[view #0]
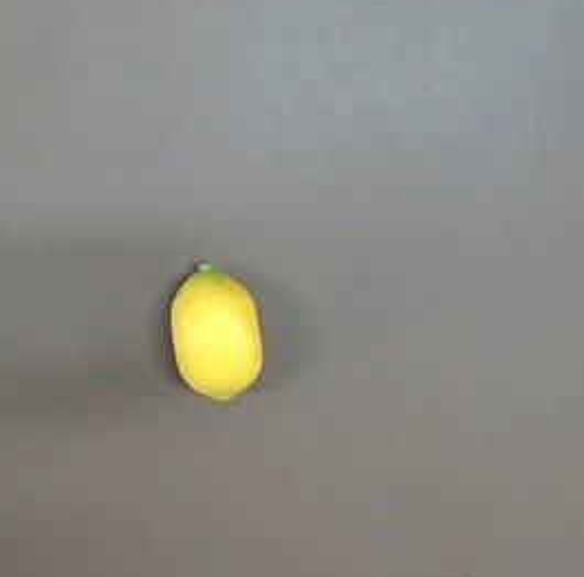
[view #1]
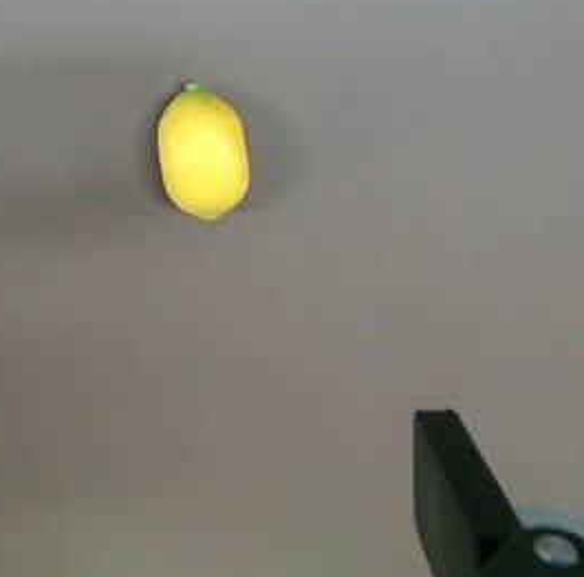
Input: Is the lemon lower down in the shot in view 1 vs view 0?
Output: no
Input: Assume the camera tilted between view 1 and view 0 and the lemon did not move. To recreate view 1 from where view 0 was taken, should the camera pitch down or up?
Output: down
